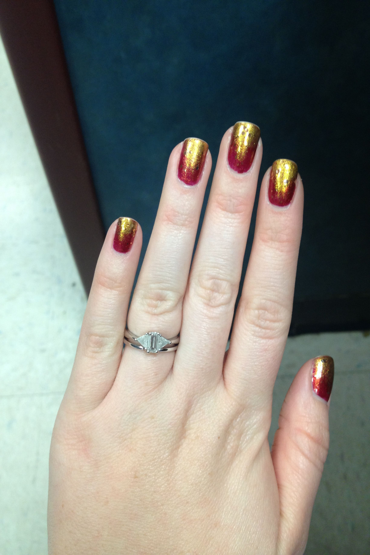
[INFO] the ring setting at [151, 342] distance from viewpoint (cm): 15.0
